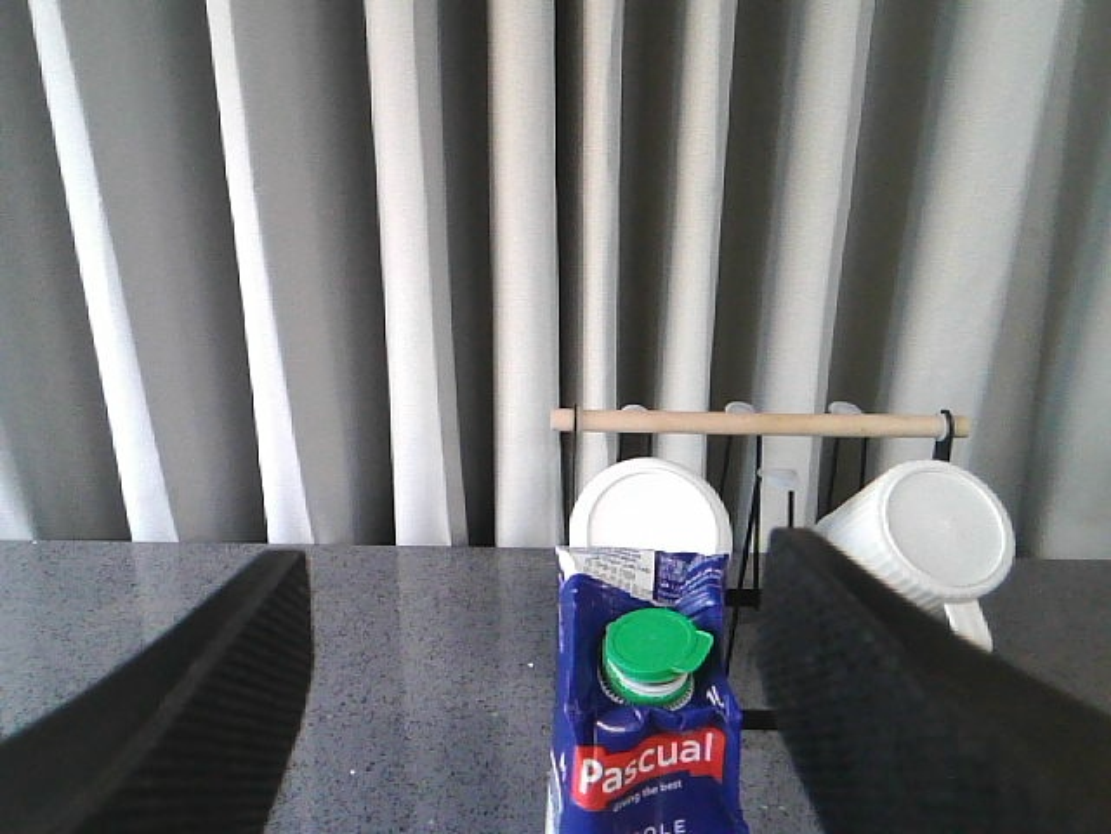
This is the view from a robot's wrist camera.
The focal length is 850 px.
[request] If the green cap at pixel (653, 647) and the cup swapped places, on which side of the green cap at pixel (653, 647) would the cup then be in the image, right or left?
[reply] Left
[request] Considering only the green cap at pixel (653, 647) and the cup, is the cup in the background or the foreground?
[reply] The background
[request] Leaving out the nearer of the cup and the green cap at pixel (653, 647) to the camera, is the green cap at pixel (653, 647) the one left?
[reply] No
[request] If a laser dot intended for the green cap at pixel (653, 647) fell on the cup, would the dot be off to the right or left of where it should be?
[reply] Right
